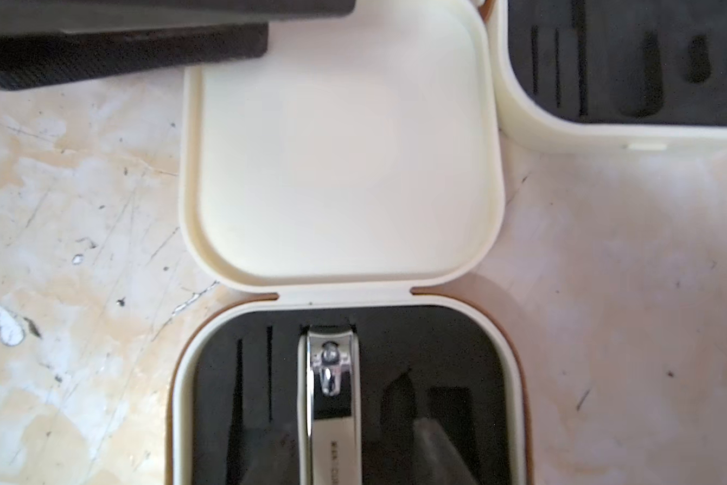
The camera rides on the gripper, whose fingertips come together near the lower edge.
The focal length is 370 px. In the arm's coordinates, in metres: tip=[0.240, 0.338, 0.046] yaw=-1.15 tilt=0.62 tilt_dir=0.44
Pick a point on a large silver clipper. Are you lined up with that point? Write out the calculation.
Large silver clipper: pixel (333, 469)
Where the gripper would land if it went straight down: (352, 433)
Offset right in the image ≈ -0.005 m
Offset up in the image ≈ -0.010 m
Image right, in the arm's axes = (cos(yaw), sin(yaw)) = (cos(-1.15), sin(-1.15)) = (0.408, -0.913)
Image up, in the arm's axes = (-sin(yaw), cos(yaw)) = (0.913, 0.408)
Move = offset right × image right + offset up × image up = -0.005 × (0.408, -0.913) + (-0.010) × (0.913, 0.408) = (-0.011, 0.000) m
New position = tip + move = (0.240, 0.338) + (-0.011, 0.000) = (0.229, 0.338) m
Length of the move = √((-0.011)² + 0.000²) = 0.011 m
Lined up (within 0.02 m)? 0.011 < 0.02, so yes
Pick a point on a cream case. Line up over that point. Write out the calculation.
Cream case: pixel (518, 407)
Where the gripper would land if it went straight down: (352, 433)
Offset right in the image ≈ 0.054 m
Offset up in the image ≈ 0.008 m
Image right, in the arm's axes = (cos(yaw), sin(yaw)) = (cos(-1.15), sin(-1.15)) = (0.408, -0.913)
Image up, in the arm's axes = (-sin(yaw), cos(yaw)) = (0.913, 0.408)
Move = offset right × image right + offset up × image up = 0.054 × (0.408, -0.913) + 0.008 × (0.913, 0.408) = (0.029, -0.046) m
New position = tip + move = (0.240, 0.338) + (0.029, -0.046) = (0.269, 0.292) m
Length of the move = √(0.029² + (-0.046)²) = 0.054 m
Lined up before moving (within 0.02 m)? 0.054 ≥ 0.02, so no
